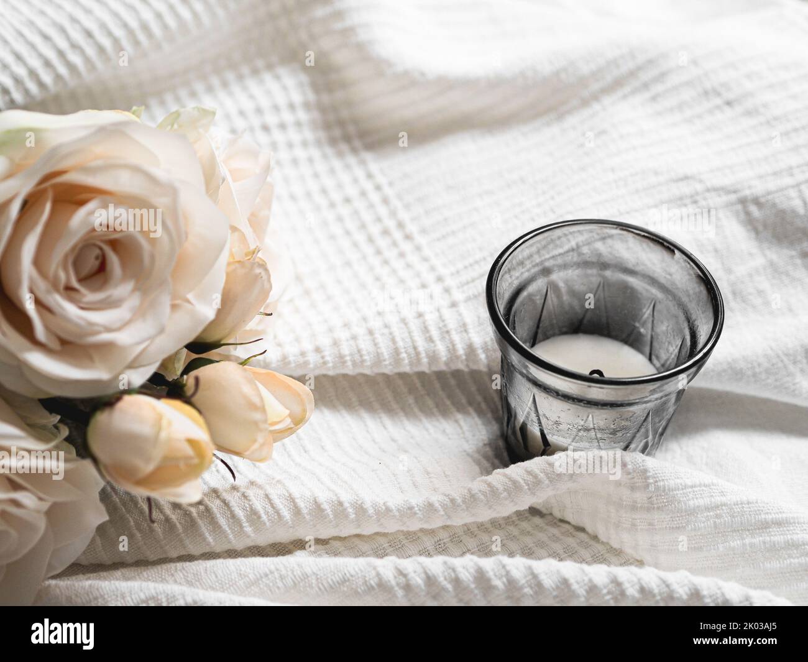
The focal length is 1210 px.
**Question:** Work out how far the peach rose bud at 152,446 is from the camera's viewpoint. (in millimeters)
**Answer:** Somewhere near 294 millimetres.

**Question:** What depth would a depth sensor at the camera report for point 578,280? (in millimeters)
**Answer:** Somewhere near 410 millimetres.

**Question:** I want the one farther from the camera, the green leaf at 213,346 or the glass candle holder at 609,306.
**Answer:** The glass candle holder sits farther back.

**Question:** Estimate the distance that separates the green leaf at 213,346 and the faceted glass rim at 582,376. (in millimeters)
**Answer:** About 105 millimetres apart.

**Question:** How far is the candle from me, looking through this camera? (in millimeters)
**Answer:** Roughly 400 millimetres.

